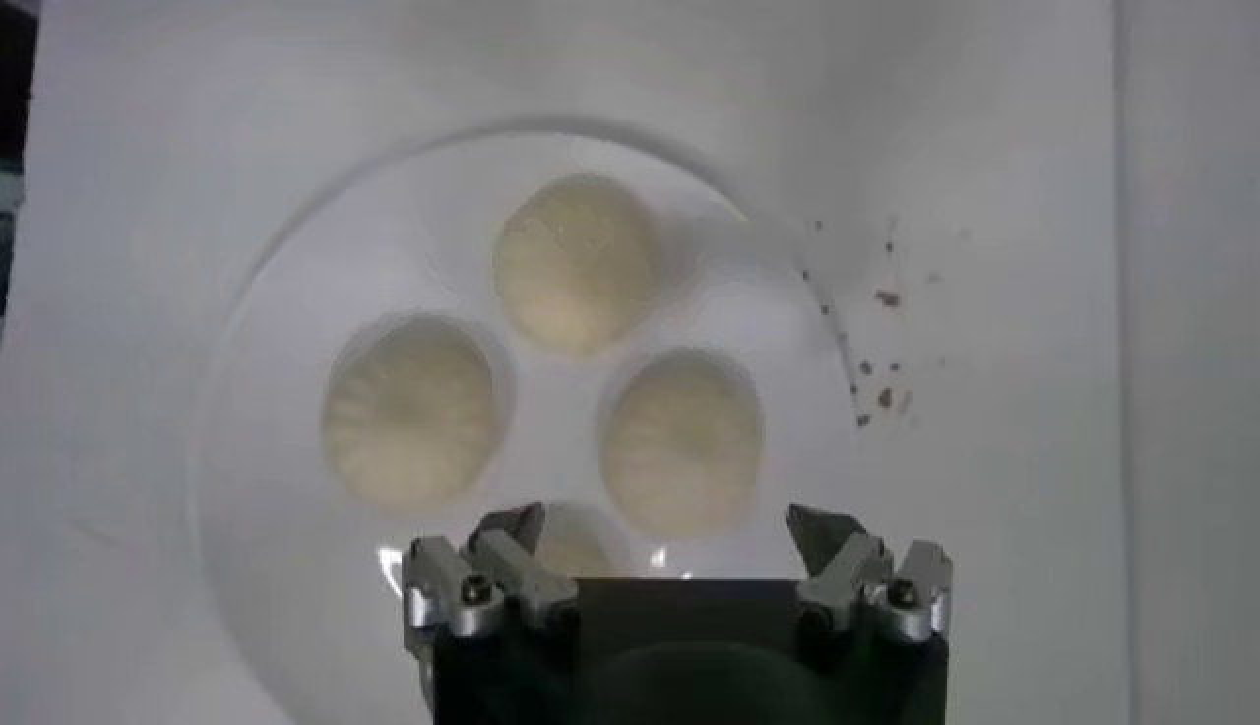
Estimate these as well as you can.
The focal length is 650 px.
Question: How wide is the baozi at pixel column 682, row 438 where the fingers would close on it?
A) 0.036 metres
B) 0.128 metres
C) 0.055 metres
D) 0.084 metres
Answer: D)

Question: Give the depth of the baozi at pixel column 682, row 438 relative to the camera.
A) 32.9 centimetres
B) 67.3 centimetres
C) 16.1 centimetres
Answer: A)

